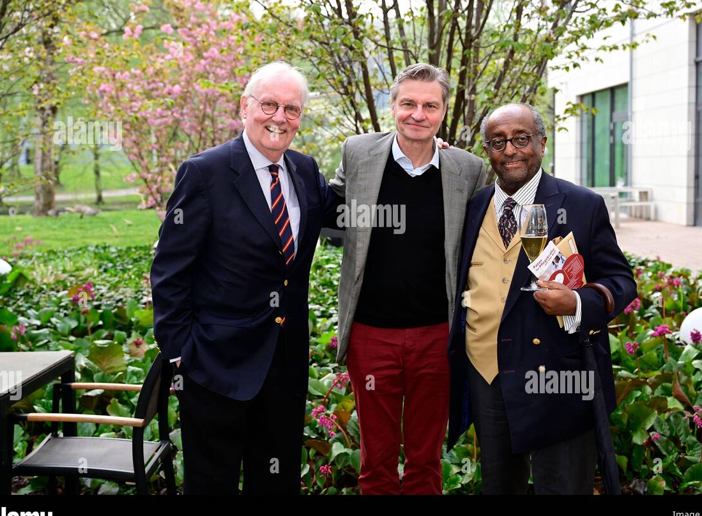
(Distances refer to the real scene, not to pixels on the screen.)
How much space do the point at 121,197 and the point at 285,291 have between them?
31846 millimetres

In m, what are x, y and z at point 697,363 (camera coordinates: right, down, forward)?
(2.15, 0.65, 4.59)

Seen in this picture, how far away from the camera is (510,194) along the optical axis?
2903mm

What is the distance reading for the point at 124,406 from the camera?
4.49m

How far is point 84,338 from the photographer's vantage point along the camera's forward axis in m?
5.71

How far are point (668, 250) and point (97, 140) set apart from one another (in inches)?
427

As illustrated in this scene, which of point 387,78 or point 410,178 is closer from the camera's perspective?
point 410,178

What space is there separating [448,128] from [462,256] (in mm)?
3174

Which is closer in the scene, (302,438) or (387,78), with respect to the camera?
(302,438)

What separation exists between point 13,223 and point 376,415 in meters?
21.7

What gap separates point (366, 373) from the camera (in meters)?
3.28

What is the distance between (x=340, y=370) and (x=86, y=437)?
1.88m

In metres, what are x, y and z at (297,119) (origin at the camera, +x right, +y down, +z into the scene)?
(-0.22, -0.57, 3.05)

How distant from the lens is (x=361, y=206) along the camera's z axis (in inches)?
127

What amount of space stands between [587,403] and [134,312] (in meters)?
4.68

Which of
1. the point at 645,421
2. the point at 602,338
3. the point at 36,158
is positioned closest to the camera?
the point at 602,338

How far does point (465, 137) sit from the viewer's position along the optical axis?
561cm

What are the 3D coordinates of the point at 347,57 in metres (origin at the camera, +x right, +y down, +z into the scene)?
(-0.03, -1.61, 5.99)

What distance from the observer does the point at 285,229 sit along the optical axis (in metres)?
3.03

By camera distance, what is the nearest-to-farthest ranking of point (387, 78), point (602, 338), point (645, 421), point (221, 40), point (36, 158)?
point (602, 338)
point (645, 421)
point (387, 78)
point (221, 40)
point (36, 158)

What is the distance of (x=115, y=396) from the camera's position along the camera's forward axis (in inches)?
183

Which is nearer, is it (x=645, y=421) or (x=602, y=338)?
(x=602, y=338)

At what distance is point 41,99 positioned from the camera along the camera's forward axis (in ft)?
30.6
